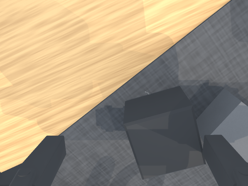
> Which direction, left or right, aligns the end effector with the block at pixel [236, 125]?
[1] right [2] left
[1]
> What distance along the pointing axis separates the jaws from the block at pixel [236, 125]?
0.5 inches
